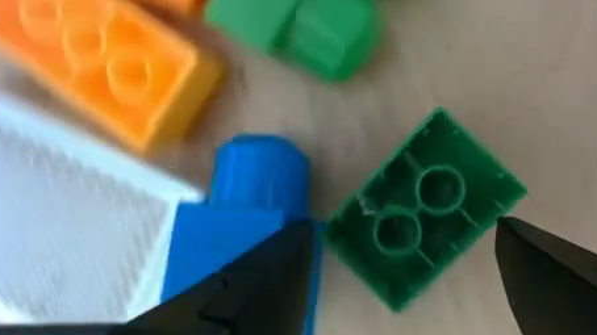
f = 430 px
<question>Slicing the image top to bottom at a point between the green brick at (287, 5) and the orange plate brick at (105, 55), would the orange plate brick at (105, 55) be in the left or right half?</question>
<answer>left</answer>
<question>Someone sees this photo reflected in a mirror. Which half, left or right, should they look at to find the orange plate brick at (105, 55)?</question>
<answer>right</answer>
